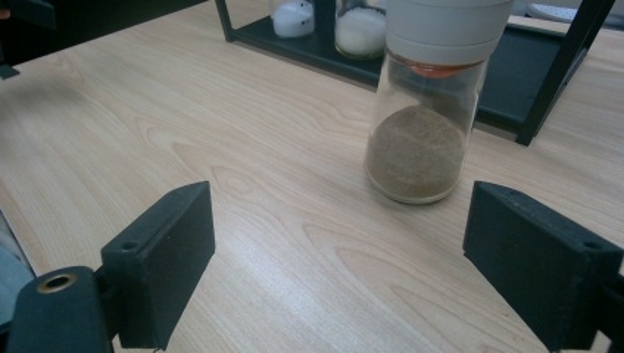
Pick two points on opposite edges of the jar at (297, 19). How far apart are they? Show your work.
True size ≈ 5.6 cm
Edge pixels: (271, 19), (314, 19)
Apparent size = 314 − 271 = 43 px
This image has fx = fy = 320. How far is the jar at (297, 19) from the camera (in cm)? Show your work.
Distance = focal length × true size / apparent size = 320 × 5.6 / 43 = 41.7 cm
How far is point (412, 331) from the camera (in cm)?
18.3
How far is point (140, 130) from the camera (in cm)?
32.3
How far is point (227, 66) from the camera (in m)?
0.419
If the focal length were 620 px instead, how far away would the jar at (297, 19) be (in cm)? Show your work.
Distance = focal length × true size / apparent size = 620 × 5.6 / 43 = 80.7 cm
